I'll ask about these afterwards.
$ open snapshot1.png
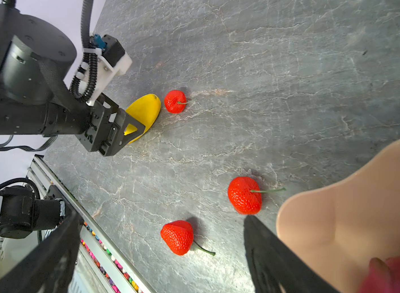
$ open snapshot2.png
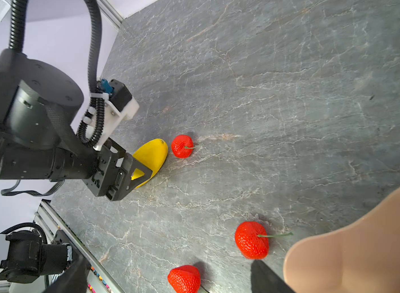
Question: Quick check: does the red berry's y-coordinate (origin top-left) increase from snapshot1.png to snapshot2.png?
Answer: Yes

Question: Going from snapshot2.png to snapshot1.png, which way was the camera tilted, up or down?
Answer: Down

